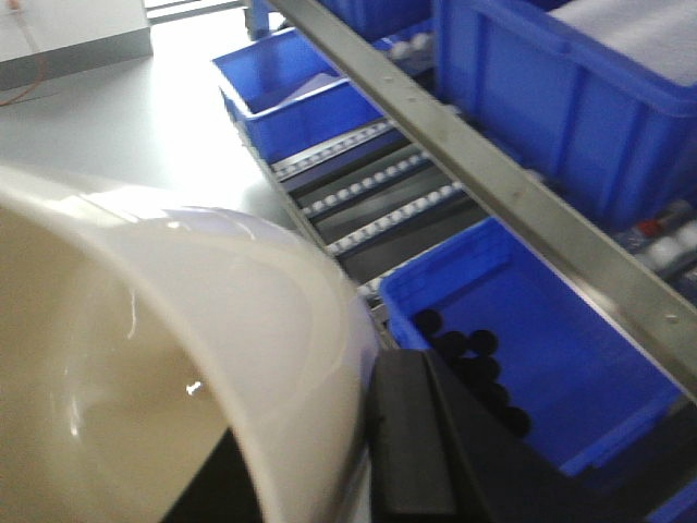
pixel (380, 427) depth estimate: 91 mm
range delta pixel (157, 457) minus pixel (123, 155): -1471 mm
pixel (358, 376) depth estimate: 102 mm
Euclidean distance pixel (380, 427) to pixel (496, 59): 574 mm
